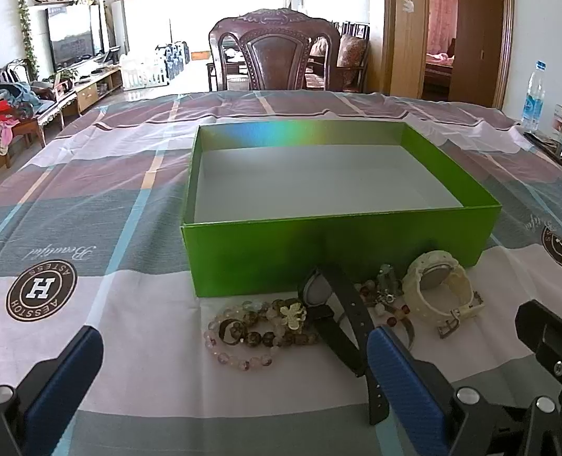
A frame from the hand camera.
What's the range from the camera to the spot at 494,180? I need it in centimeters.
43.6 centimeters.
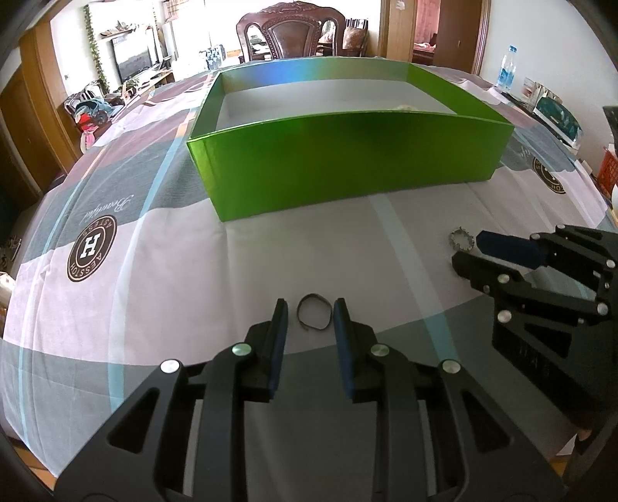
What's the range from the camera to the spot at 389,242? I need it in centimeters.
15.9 centimeters.
